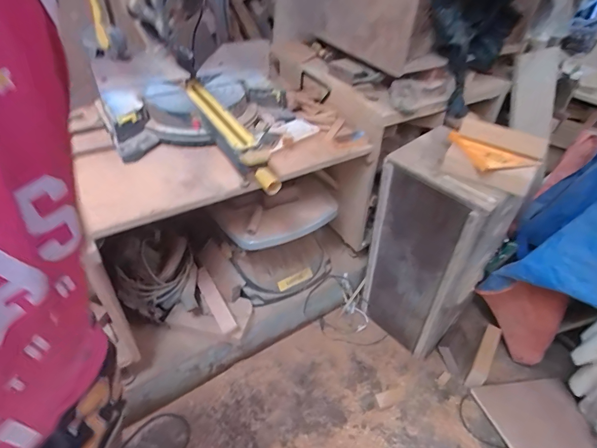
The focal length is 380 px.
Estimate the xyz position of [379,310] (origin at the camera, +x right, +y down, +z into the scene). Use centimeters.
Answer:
(32.5, 34.7, 149.1)

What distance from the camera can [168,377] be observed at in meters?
1.248

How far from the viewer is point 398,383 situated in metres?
1.312

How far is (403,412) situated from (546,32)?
1.451 meters

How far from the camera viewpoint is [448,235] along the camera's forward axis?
39.26 inches

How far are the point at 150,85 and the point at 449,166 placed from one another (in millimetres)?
881

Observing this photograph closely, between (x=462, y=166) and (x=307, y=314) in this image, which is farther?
(x=307, y=314)

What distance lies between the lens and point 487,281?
1184mm

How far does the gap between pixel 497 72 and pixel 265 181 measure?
3.190 ft

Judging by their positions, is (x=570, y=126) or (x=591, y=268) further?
(x=570, y=126)

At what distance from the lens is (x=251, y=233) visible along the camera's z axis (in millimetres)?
1176

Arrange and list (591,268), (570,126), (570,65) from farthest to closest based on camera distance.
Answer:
1. (570,126)
2. (570,65)
3. (591,268)

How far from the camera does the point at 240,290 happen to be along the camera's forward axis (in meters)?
1.334

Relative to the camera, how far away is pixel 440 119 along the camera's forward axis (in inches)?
47.50

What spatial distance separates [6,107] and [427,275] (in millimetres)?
1138

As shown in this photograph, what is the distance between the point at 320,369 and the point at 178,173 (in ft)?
2.937

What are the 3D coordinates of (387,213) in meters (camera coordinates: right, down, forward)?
(0.284, -0.033, 1.182)

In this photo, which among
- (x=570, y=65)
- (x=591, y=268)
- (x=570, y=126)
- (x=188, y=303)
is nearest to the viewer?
(x=591, y=268)

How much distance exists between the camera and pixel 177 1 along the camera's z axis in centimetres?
93.9

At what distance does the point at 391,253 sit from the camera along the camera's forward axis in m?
1.254

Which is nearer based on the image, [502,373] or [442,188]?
[442,188]

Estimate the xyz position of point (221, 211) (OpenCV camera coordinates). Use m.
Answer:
(-0.249, -0.041, 1.241)

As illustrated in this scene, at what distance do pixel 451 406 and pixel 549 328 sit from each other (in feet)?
1.417
